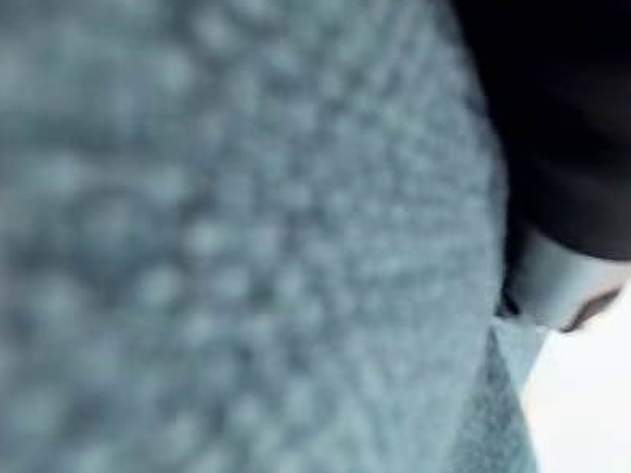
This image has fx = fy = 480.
The blue cushion at (156, 204) — depth? -> ~3.9 centimetres
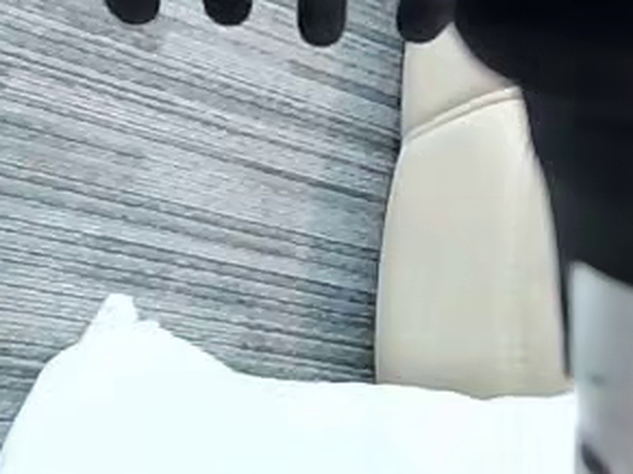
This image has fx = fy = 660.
Pixel (138, 342) — depth? -> ~38.6 centimetres
